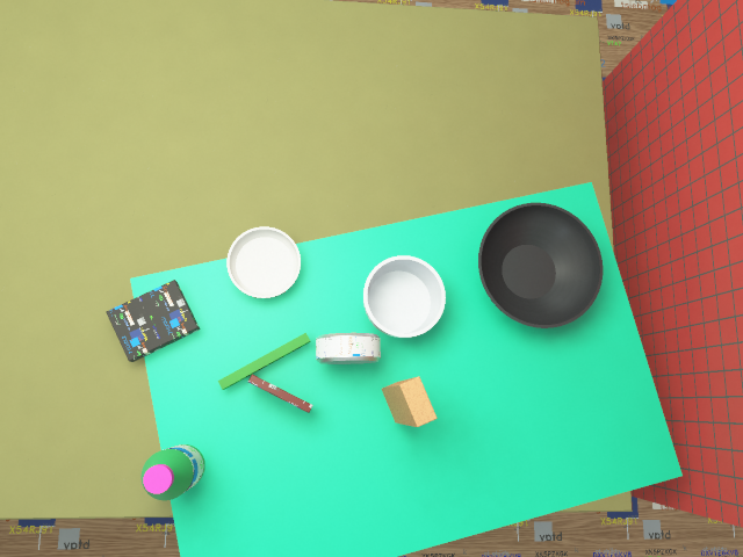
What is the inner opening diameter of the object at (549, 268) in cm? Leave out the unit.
16.9
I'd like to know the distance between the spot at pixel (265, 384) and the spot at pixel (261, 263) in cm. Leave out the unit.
17.7
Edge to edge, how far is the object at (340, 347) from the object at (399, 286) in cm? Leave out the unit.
0.8
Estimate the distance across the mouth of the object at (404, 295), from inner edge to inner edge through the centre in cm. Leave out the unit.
10.1
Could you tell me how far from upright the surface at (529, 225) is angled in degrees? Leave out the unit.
46
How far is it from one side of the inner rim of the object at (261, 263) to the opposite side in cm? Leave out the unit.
9.4
